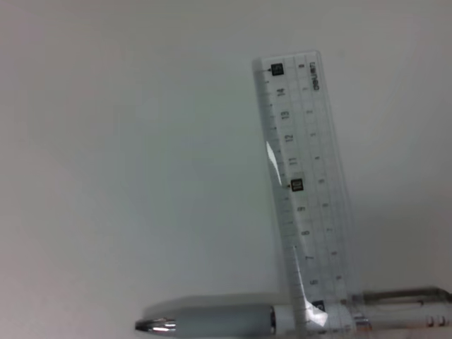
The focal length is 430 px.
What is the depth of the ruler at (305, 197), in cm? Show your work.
Physical size ≈ 3.2 cm
Endpoints: (274, 203), (345, 191)
Apparent size = sqrt((345 - 274)^2 + (203 - 191)^2) = 72 px
Distance from the camera = focal length * physical size / apparent size = 430 * 3.2 / 72 = 19.1 cm
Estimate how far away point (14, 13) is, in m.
0.176
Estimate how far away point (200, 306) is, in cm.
18.0
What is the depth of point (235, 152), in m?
0.183
